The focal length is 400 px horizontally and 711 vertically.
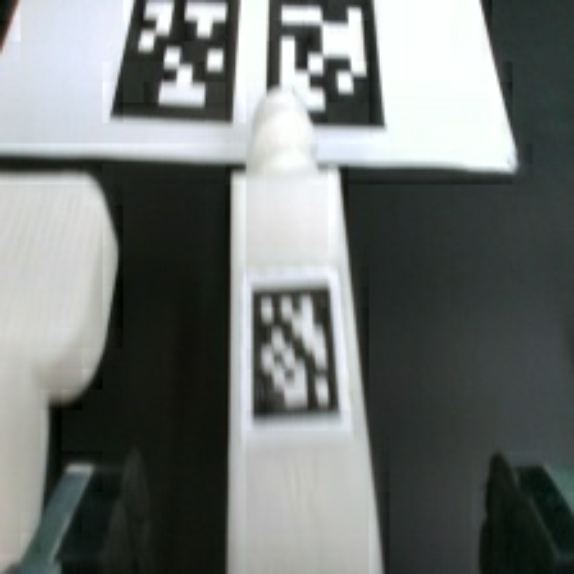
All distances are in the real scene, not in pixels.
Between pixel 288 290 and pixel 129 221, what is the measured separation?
0.077 metres

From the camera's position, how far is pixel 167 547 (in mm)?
111

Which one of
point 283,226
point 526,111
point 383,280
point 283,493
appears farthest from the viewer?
point 526,111

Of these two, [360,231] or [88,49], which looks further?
[88,49]

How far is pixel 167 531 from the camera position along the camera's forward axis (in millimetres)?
112

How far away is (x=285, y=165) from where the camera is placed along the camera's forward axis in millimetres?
112

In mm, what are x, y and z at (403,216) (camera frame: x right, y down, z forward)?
(41, -14, 149)

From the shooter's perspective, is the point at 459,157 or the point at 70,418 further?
the point at 459,157

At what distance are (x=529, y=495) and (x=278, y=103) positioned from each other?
85 millimetres

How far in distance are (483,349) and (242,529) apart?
0.294ft

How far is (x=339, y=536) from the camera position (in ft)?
0.264

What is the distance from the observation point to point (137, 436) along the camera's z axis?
121 mm

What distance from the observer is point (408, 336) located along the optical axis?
0.133m

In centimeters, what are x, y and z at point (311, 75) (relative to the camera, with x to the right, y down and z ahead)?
(0.9, -5.0, 17.4)

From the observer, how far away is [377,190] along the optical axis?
0.153 metres

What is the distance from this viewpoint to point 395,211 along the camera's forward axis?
150 mm

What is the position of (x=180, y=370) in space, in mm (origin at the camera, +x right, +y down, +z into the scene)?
(-35, 16, 128)

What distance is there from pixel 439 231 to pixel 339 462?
0.082 m

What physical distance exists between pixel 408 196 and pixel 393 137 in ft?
0.059

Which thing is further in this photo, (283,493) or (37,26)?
(37,26)

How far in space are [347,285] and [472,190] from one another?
3.15 inches

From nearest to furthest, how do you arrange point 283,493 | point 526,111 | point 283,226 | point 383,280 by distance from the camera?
point 283,493, point 283,226, point 383,280, point 526,111

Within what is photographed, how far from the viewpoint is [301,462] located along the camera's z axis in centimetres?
8.5
